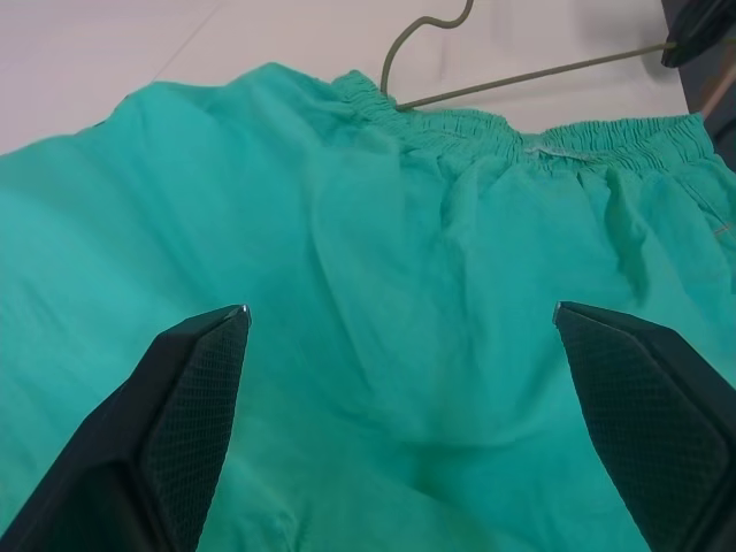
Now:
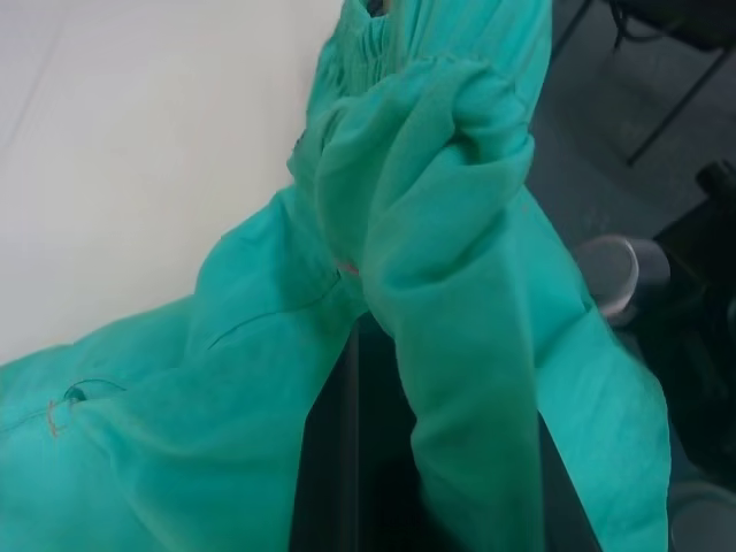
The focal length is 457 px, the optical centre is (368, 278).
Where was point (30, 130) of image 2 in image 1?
[224, 17]
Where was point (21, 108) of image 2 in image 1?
[222, 0]
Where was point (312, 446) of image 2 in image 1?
on the gripper
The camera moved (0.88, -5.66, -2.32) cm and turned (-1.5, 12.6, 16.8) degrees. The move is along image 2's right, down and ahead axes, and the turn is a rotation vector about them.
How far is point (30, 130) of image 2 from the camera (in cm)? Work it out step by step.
Match in image 1: (224, 17)
Lens distortion: too large to triangulate
Depth by eye ≈ 35.9 cm
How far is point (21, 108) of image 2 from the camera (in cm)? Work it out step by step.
Match in image 1: (222, 0)
Lens distortion: too large to triangulate
Depth by eye ≈ 37.5 cm
